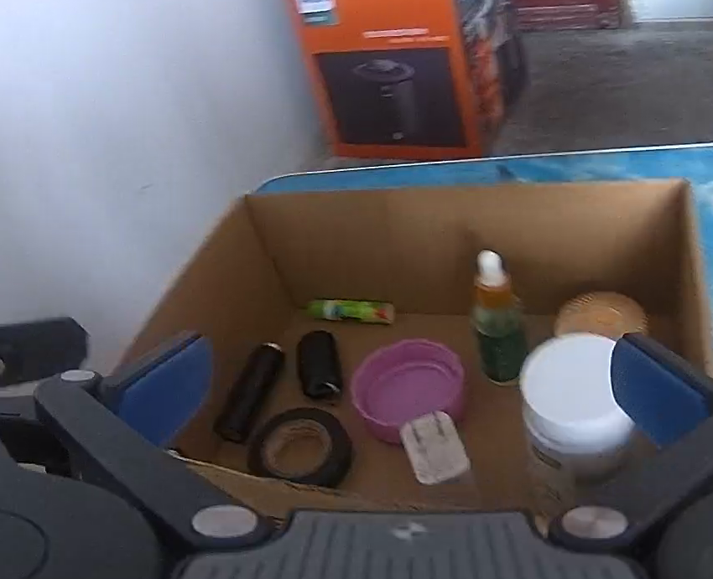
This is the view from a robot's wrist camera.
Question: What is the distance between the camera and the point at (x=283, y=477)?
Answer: Roughly 15.4 inches

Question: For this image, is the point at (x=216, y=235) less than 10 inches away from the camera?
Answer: No

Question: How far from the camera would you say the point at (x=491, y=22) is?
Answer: Roughly 55.3 inches

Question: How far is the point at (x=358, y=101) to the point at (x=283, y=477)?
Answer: Roughly 49.6 inches

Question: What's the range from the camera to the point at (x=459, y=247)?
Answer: Roughly 16.6 inches

